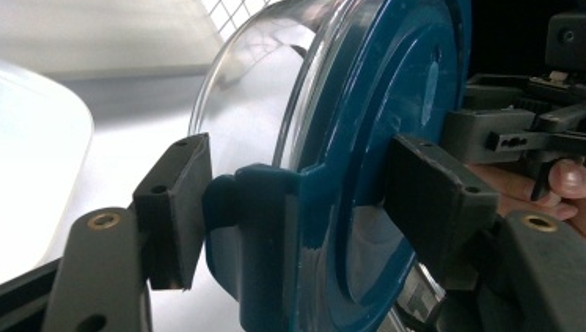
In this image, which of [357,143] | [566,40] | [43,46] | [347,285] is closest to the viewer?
[357,143]

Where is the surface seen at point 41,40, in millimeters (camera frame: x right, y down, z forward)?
(-194, -97, 253)

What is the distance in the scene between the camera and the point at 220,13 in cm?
44.5

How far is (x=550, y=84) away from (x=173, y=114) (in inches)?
11.63

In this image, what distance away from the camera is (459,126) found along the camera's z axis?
0.159 metres

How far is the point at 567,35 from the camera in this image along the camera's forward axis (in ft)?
0.699

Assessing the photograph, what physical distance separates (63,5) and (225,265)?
292mm

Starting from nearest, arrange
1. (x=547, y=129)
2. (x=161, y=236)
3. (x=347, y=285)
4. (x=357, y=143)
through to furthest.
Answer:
(x=161, y=236), (x=357, y=143), (x=347, y=285), (x=547, y=129)

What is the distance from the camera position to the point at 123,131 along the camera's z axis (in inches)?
11.15

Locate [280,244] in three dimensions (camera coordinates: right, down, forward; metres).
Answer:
(-0.003, 0.020, 0.086)

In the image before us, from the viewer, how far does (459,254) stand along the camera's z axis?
0.082m

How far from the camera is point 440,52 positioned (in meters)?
0.145

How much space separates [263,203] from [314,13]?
0.232ft

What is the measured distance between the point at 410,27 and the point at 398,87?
0.019 meters

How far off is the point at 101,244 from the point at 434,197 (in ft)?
0.254

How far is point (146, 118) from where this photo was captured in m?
0.304

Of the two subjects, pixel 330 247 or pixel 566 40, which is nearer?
pixel 330 247

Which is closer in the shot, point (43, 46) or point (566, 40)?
point (566, 40)

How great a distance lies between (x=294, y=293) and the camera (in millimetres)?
88

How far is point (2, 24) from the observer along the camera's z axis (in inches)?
9.40

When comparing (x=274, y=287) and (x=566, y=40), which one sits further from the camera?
(x=566, y=40)

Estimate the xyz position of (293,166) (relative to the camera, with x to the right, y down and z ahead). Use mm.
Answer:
(0, 0, 90)

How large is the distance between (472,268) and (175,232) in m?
0.070
